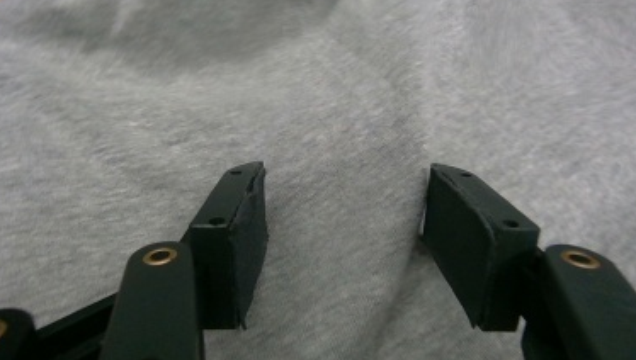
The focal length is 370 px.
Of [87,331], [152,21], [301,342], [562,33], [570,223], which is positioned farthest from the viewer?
[562,33]

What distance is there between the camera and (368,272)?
0.10 m

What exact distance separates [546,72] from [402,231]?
11.0 centimetres

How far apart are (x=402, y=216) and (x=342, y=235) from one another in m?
0.02

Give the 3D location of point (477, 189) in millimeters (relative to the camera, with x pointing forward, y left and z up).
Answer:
(89, -38, -2)

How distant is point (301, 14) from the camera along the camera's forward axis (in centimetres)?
16.3

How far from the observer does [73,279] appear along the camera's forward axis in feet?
0.31

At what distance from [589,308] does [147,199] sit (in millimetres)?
105

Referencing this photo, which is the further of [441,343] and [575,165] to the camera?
[575,165]

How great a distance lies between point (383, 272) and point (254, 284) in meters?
0.04

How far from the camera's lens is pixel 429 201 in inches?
4.09

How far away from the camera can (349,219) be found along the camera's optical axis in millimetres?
107

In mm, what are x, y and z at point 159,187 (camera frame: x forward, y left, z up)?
(109, 47, -2)

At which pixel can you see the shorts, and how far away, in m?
(164,95), 0.133 m

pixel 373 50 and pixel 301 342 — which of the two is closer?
pixel 301 342

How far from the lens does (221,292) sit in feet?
0.24

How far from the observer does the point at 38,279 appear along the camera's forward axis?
0.301ft

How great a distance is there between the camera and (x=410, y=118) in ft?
0.41
